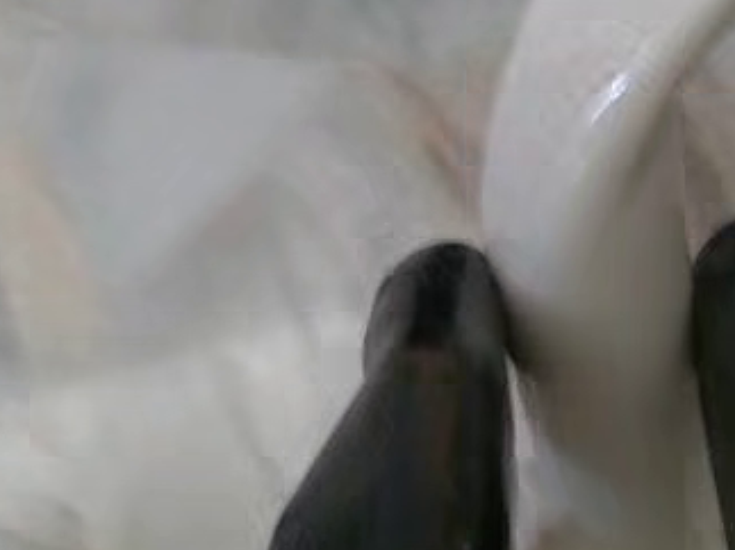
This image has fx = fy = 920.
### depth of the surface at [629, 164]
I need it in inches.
That's 2.9 inches.

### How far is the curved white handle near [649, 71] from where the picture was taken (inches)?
2.7 inches.

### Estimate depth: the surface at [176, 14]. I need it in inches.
Roughly 31.7 inches.

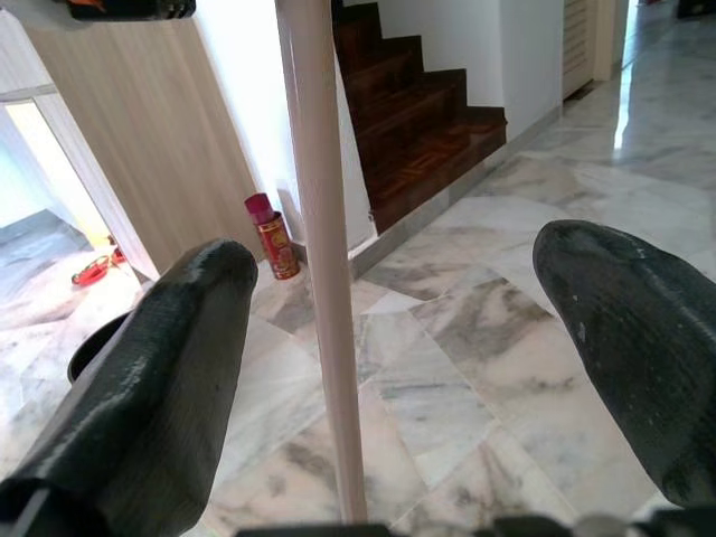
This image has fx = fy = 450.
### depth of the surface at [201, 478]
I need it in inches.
That's 3.1 inches.

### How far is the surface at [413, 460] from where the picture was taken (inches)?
37.2 inches.

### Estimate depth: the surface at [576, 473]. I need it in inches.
Roughly 33.5 inches.

